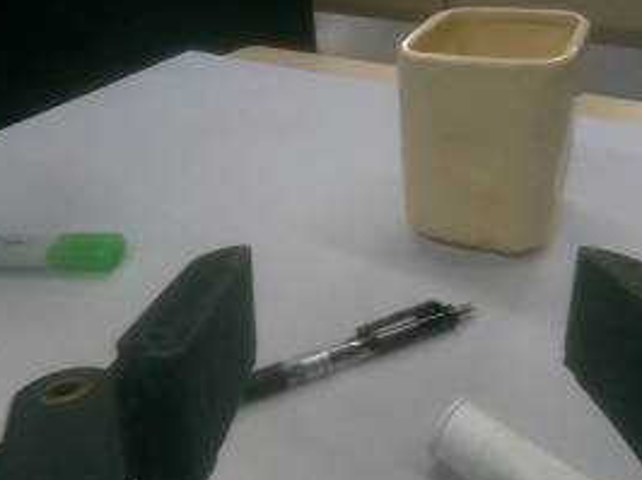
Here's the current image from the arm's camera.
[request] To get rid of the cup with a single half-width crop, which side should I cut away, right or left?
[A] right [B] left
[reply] A
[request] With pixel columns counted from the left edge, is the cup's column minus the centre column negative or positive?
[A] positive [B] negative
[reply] A
